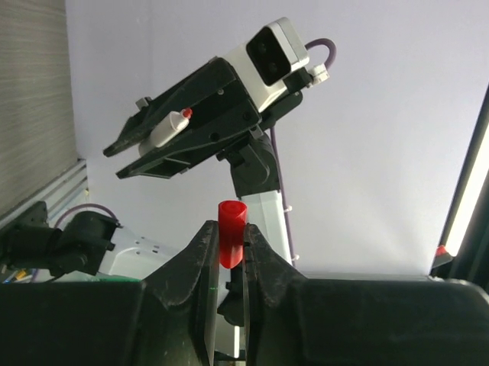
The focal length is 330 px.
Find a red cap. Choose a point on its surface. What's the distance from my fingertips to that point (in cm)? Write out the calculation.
Where the fingertips would meet: at (227, 224), depth ≈ 14.9 cm
Red cap: at (232, 209), depth ≈ 13.9 cm
Ahead = object depth − fingertip depth = 13.9 − 14.9 = -1.0 cm
Right of the fingertips ≈ 0.2 cm
Down from the fingertips ≈ -0.8 cm
Distance = √(ahead² + right² + down²) = √((-1.0)² + 0.2² + (-0.8)²) = 1.3 cm
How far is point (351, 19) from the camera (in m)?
0.68
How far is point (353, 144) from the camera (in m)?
0.77
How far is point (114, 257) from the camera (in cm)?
46.9
